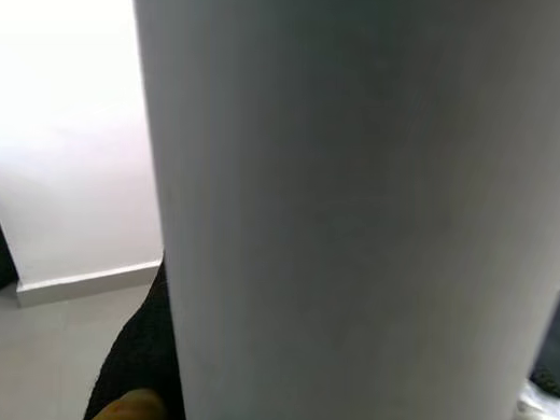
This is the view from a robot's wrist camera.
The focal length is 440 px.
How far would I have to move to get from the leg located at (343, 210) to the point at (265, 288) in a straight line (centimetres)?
1.5 centimetres.
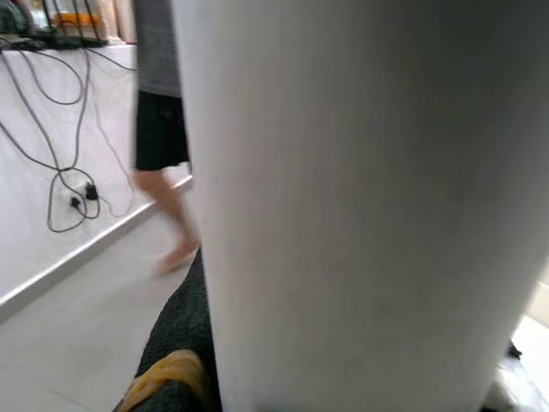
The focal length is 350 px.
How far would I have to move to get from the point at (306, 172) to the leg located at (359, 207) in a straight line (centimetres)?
0.9 centimetres.
